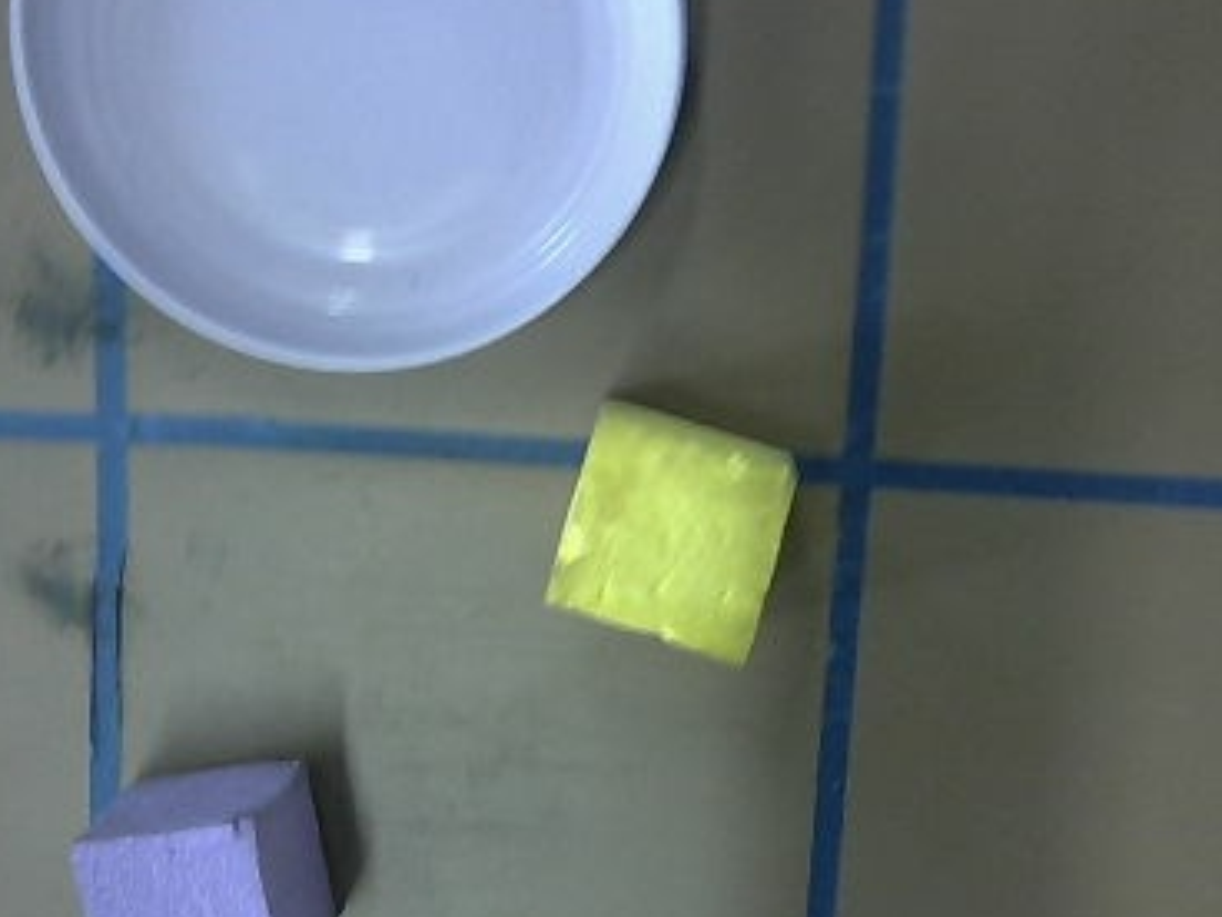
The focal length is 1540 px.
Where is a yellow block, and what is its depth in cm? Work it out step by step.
Position in the image: (672, 529)
Edges: (572, 500), (775, 562)
Size in pixels = sqrt((775 - 572)^2 + (562 - 500)^2) = 212 px
True size: about 6.1 cm
Depth = focal length * true size / size in pixels = 1540 * 6.1 / 212 = 44.3 cm
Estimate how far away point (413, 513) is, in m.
0.496
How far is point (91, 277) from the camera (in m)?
0.486
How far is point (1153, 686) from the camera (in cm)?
50.2
